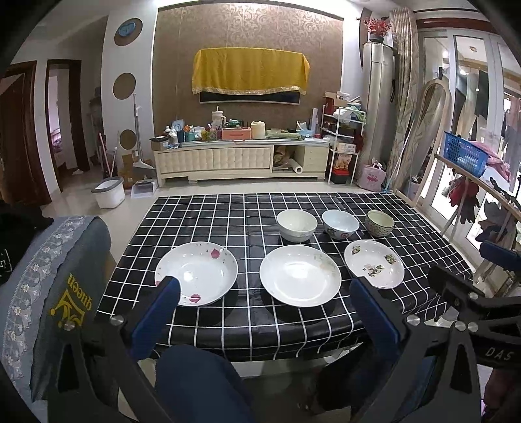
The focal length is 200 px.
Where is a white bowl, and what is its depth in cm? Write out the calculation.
Location: (297, 225)
Endpoints: (276, 226), (317, 226)
Span in the image = 317 - 276 = 41 px
Physical span: about 11.4 cm
Distance from the camera = focal length * physical span / span in the image = 200 * 11.4 / 41 = 55.6 cm
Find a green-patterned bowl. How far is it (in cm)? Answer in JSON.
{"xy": [379, 223], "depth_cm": 59.3}
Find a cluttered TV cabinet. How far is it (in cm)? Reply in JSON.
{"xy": [241, 156], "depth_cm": 180.8}
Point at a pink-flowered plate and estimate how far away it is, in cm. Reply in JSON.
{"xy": [196, 272], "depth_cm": 43.2}
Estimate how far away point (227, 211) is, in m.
0.674
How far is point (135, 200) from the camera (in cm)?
156.6
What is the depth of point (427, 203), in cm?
164.8
